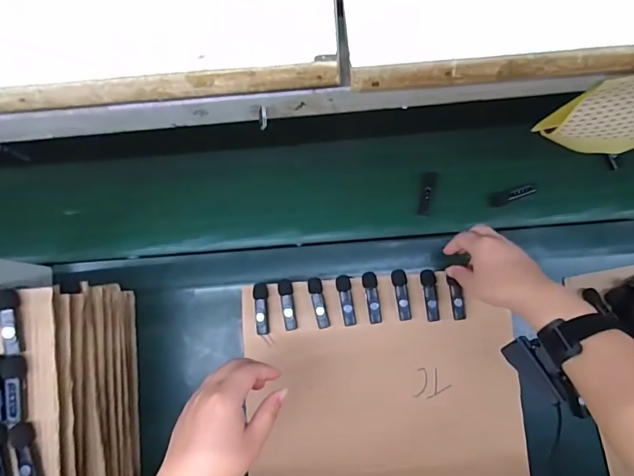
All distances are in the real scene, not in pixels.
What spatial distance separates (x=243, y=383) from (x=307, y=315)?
0.602ft

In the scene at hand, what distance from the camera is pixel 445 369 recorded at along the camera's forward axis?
544 millimetres

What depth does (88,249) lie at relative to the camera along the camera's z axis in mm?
682

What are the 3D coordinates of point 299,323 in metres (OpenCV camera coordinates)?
(-0.021, 0.112, 0.568)

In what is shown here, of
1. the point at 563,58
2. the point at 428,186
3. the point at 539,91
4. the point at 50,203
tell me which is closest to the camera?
the point at 563,58

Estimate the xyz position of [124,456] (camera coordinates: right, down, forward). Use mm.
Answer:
(-241, 277, 572)

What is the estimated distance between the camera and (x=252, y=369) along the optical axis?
41.3 centimetres

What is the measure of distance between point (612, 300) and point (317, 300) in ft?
1.326

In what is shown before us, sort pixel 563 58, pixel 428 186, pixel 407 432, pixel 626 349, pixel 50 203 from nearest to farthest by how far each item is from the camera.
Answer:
pixel 563 58 < pixel 626 349 < pixel 407 432 < pixel 428 186 < pixel 50 203

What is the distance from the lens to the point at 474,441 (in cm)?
52.4

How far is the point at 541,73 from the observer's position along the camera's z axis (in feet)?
0.625

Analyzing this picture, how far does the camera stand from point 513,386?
20.76 inches

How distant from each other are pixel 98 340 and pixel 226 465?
0.898 ft

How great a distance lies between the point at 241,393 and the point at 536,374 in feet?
0.934

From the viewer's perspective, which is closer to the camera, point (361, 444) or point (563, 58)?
point (563, 58)

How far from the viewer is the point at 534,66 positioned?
18.8 cm

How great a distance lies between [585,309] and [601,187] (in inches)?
12.84

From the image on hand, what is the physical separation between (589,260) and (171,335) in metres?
0.608

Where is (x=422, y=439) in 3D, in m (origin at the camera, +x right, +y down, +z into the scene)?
(0.134, 0.253, 0.536)

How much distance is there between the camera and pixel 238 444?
0.370 meters

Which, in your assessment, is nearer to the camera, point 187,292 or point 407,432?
point 407,432

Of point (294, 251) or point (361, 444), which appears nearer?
point (361, 444)

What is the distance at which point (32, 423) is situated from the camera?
463 millimetres
